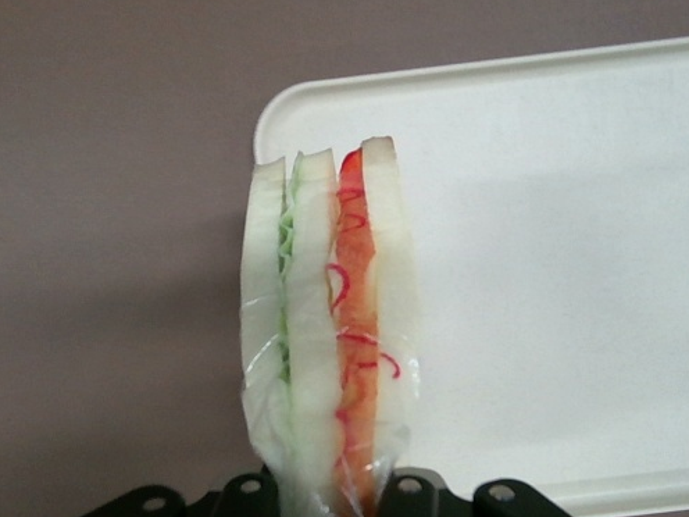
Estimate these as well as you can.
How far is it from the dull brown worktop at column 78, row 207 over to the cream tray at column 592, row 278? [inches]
It comes to 12 inches.
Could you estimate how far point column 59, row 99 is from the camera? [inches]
The camera is 12 inches from point column 59, row 99.
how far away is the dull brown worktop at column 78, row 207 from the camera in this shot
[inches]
That's 12 inches.
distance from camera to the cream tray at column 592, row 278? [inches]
Maybe 12 inches.
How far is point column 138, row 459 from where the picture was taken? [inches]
I'd estimate 13 inches.
